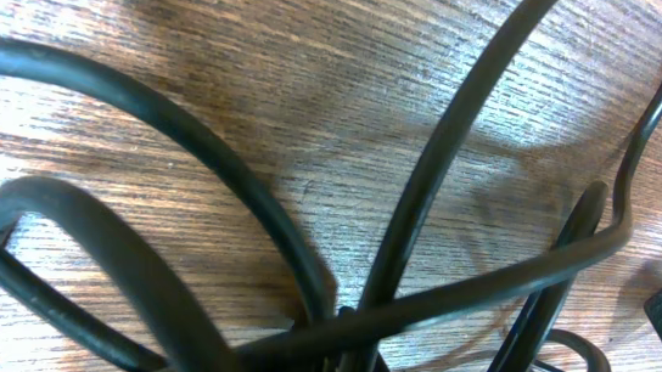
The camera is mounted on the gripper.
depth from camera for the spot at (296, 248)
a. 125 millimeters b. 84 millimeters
b
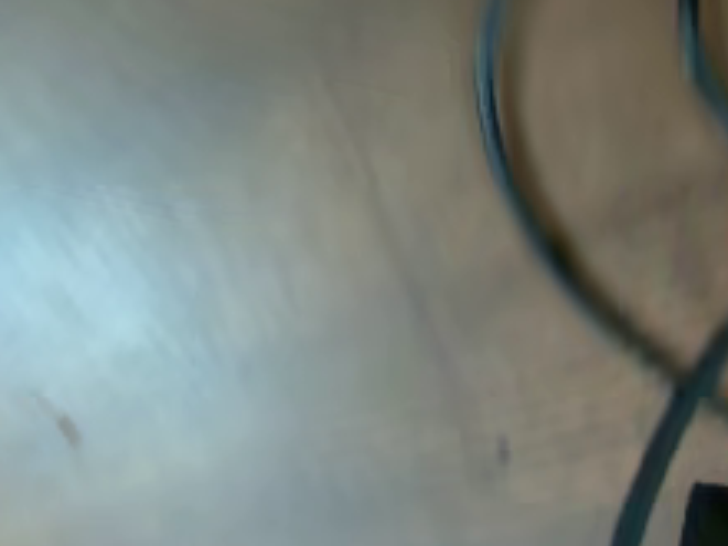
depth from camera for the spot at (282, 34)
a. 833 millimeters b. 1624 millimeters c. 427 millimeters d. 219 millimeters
d
